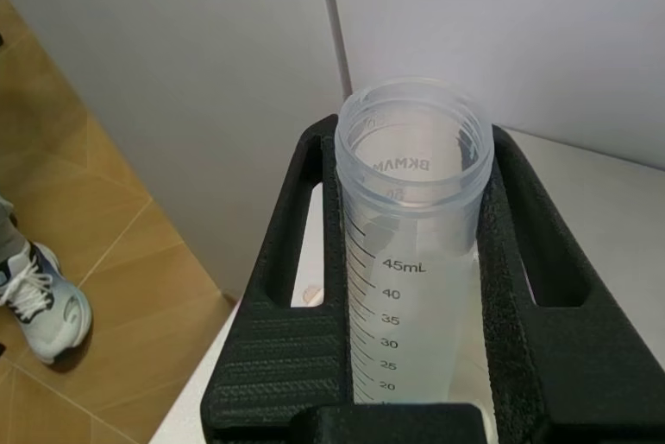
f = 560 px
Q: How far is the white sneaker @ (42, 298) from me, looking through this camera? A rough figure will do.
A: 112 cm
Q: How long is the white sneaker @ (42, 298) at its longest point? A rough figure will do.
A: 23 cm
